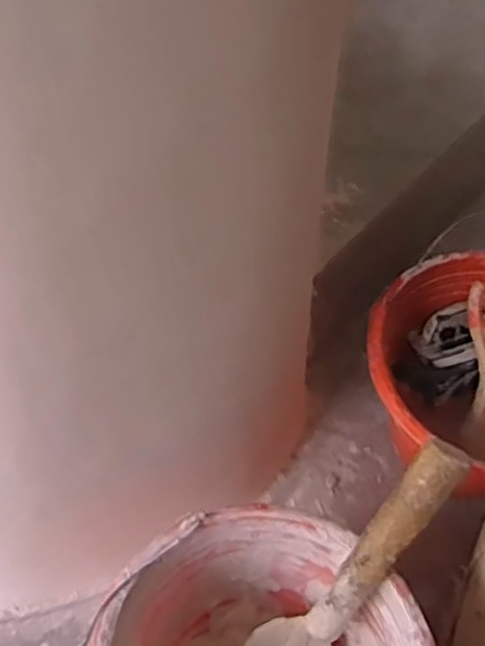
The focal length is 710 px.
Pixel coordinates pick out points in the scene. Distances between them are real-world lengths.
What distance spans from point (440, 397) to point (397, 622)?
23.6 cm

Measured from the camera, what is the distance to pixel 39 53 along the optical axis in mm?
315

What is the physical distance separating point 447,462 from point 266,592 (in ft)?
0.791

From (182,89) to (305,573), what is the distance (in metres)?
0.408

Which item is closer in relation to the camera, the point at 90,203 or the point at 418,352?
the point at 90,203

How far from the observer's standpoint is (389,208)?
757mm

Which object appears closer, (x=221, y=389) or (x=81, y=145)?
(x=81, y=145)

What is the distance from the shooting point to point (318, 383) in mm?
799

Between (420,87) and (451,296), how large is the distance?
27.7 centimetres

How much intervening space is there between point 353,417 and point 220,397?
259 mm

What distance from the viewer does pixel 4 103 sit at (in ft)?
1.042

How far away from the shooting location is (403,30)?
0.946 metres

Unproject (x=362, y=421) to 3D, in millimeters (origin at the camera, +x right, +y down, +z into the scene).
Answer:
(131, 109, 784)

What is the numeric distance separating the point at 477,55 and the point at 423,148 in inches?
8.13

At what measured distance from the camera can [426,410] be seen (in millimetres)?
693

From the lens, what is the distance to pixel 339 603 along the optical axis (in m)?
0.528

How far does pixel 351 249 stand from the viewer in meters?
0.759

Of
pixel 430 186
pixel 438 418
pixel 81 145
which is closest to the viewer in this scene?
pixel 81 145

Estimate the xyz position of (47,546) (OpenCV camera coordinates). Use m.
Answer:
(-0.174, 0.200, 0.623)

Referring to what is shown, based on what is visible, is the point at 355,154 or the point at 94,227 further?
the point at 355,154

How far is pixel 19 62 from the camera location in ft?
1.021

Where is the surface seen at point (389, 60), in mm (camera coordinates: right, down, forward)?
(182, -325, 905)

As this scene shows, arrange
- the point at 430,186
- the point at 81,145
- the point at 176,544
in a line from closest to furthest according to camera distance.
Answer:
the point at 81,145
the point at 176,544
the point at 430,186
